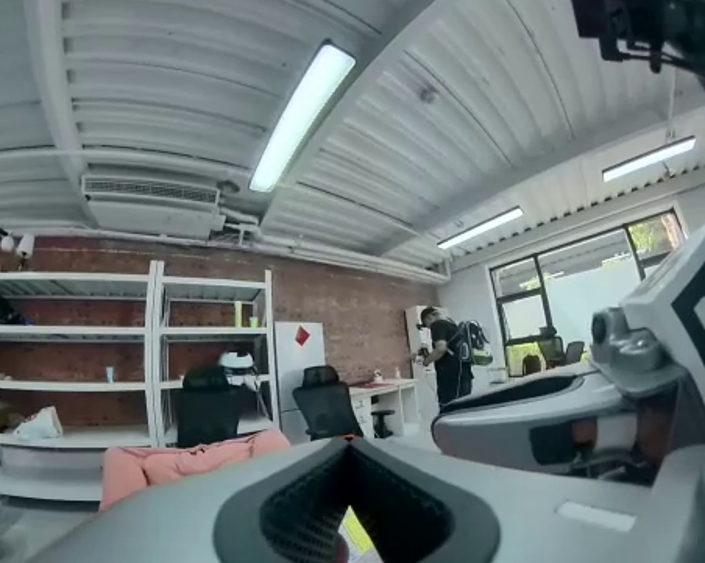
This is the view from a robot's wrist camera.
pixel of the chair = [159, 467]
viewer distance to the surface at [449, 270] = 4.70 m
